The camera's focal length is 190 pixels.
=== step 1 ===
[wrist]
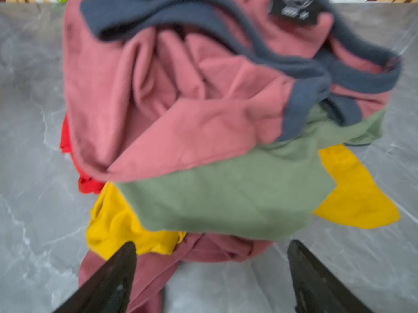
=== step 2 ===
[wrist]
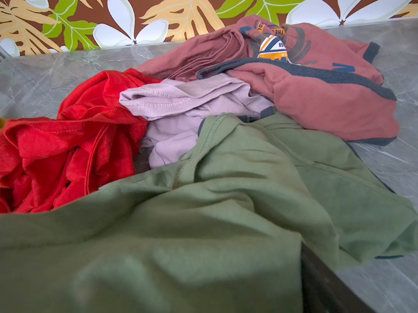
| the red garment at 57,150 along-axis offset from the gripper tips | 0.11 metres |
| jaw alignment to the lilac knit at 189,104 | left by 0.02 metres, then up by 0.02 metres |
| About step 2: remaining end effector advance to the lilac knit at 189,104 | 0.16 metres |
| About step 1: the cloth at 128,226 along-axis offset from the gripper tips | 0.06 metres |
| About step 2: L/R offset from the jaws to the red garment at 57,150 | left by 0.15 metres |
